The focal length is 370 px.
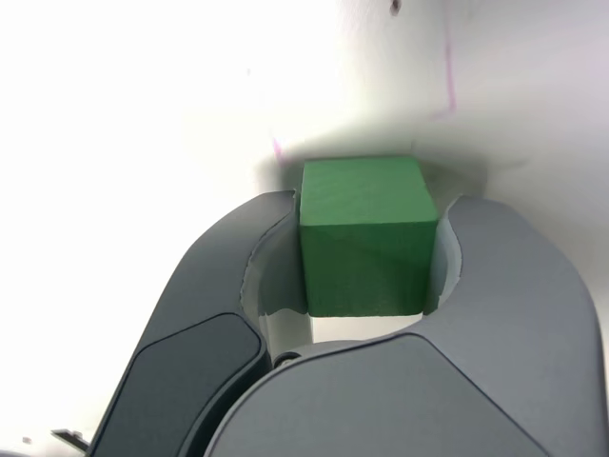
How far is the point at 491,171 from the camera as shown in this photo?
0.136 metres

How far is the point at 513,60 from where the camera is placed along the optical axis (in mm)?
113

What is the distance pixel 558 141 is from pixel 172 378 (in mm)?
139

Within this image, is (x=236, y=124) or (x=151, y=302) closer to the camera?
(x=236, y=124)

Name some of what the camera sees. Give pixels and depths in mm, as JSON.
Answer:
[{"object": "green cube", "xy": [367, 233], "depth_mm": 102}]

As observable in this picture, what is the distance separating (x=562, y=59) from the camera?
11.1cm

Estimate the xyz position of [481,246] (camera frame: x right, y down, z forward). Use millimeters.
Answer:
(39, 4, 81)

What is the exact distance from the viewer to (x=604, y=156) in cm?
12.8

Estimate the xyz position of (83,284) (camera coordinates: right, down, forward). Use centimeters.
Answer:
(-11.8, 3.0, 19.9)

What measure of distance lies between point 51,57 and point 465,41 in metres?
0.135

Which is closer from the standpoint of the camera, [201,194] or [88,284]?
[201,194]

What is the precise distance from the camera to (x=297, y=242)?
0.350ft

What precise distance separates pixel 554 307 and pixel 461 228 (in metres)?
0.027

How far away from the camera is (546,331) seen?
0.200 feet

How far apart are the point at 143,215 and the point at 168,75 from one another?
0.066 meters

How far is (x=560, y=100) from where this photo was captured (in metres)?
0.118

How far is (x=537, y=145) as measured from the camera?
128 mm

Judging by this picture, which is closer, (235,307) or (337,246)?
(235,307)
